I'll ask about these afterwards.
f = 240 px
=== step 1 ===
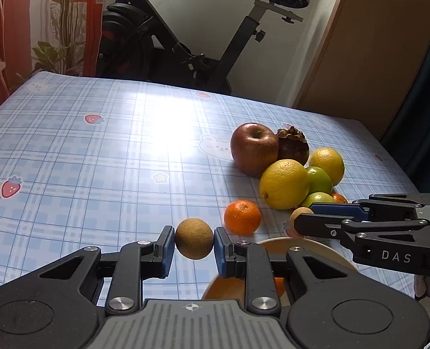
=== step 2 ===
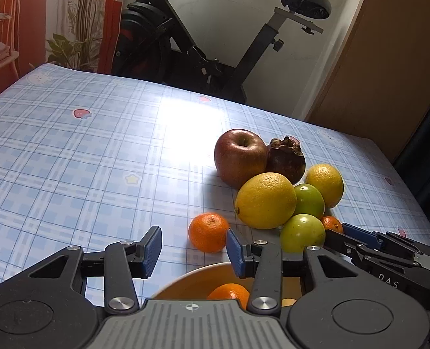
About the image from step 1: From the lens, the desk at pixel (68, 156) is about 250 mm away.
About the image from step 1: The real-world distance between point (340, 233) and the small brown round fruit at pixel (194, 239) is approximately 106 mm.
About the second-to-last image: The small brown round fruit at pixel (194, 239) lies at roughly 138 mm from the camera.
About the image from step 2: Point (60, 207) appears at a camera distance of 194 mm.
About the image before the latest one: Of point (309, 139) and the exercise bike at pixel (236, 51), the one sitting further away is the exercise bike at pixel (236, 51).
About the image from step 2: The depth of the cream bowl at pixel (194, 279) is 164 mm.
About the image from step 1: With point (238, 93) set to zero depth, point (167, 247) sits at -1202 mm.
